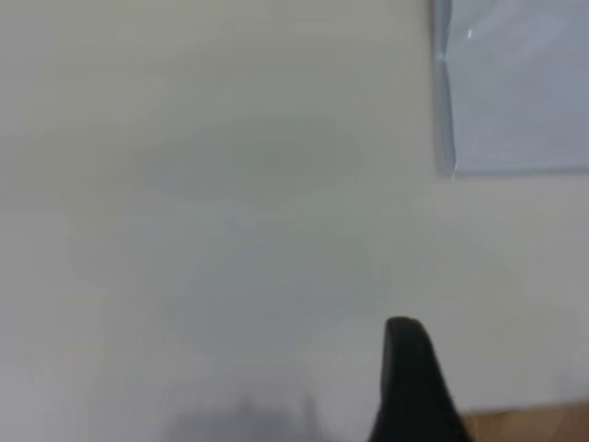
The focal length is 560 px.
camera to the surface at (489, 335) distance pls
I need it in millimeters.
About 479 millimeters.
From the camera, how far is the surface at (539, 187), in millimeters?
About 522 millimeters.
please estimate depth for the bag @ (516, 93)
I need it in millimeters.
About 548 millimeters.
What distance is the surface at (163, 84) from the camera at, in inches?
About 21 inches.
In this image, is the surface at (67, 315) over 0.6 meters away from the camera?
No.
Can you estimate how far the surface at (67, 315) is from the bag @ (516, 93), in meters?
About 0.45 meters.
